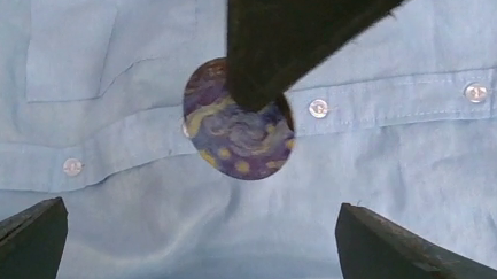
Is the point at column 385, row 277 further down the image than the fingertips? yes
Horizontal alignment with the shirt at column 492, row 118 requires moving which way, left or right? right
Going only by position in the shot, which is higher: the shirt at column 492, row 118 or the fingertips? the shirt at column 492, row 118
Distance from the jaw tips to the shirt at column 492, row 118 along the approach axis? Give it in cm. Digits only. 11.9
